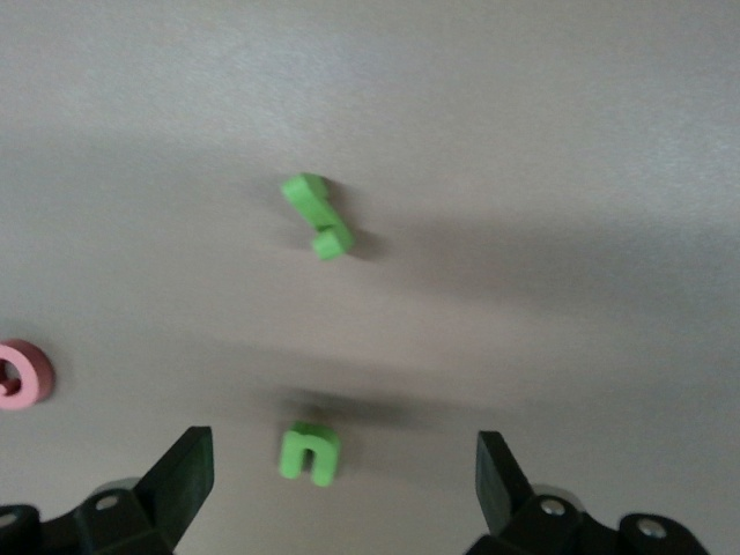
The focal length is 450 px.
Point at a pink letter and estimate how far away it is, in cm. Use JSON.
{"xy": [16, 375], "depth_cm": 20.3}
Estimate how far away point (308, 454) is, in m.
0.197
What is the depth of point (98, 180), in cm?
17.9
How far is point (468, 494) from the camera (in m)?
0.192
